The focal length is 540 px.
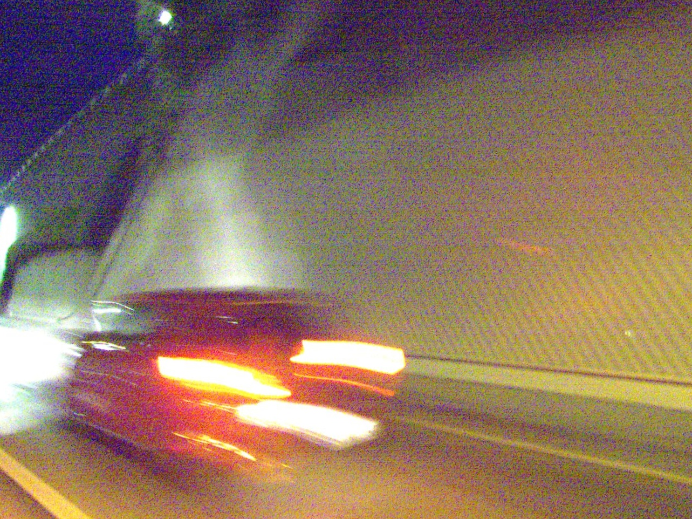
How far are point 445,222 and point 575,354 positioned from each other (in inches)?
91.3

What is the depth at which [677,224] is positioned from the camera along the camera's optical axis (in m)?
4.86

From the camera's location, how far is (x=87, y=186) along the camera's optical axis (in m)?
20.4

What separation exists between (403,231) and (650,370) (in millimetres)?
3543

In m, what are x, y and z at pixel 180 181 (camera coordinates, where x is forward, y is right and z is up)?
(12.32, -3.59, 1.65)

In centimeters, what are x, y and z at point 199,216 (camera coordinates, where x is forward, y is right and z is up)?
(1166, -302, 86)

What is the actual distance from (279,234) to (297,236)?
1.71ft

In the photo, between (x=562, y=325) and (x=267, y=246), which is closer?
(x=562, y=325)

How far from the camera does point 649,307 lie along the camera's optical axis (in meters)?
5.03

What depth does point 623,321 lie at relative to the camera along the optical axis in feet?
17.1

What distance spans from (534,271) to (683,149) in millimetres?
1911

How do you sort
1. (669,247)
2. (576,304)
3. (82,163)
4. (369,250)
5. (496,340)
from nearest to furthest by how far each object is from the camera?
(669,247), (576,304), (496,340), (369,250), (82,163)

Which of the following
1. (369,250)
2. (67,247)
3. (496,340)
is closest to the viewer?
(496,340)

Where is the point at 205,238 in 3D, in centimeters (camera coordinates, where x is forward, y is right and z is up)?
(1147, -286, 42)

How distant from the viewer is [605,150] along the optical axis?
537cm

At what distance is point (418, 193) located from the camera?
23.6 ft

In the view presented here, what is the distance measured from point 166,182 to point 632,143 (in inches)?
404

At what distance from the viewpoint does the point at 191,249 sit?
38.9ft

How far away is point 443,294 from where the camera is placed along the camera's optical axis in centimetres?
690

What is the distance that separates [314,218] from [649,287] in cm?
518

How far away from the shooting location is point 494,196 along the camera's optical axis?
633 cm

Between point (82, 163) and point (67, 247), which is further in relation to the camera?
point (82, 163)
